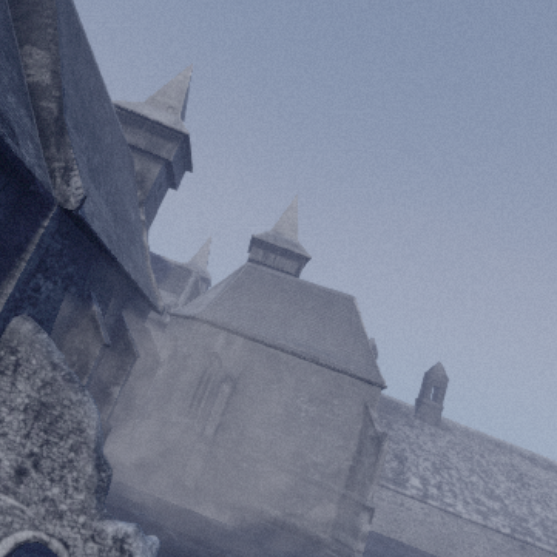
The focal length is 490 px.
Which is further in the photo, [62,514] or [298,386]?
[298,386]

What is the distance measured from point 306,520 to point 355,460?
346 centimetres

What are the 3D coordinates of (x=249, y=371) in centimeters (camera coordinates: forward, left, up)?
(2549, 156, -459)

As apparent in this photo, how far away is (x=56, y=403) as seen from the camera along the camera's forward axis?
9.25 meters

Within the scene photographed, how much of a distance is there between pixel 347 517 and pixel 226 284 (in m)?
13.3

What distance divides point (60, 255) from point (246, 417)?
16.2m

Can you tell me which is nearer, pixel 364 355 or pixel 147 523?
pixel 147 523

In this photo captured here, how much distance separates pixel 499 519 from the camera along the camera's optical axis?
117 ft

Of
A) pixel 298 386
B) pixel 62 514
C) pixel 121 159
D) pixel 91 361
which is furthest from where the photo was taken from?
pixel 298 386

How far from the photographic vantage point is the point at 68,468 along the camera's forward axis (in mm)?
8987

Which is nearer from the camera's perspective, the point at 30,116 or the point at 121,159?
the point at 30,116

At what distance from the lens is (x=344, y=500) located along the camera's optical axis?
2340 centimetres

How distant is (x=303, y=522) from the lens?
23.5 m

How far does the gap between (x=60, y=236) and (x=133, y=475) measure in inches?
612

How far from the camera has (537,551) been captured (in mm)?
35053

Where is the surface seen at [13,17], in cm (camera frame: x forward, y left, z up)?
(1051, 605, 594)

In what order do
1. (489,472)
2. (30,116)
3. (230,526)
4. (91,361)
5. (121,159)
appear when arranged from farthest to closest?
(489,472) > (230,526) > (121,159) > (91,361) > (30,116)

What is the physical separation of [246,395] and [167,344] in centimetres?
541

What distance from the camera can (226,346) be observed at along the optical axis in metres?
25.9

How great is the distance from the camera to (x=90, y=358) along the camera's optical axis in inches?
512

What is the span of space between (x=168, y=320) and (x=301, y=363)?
963 centimetres

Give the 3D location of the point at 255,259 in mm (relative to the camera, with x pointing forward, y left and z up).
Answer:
(34959, 1725, 1438)

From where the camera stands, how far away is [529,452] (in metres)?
42.8
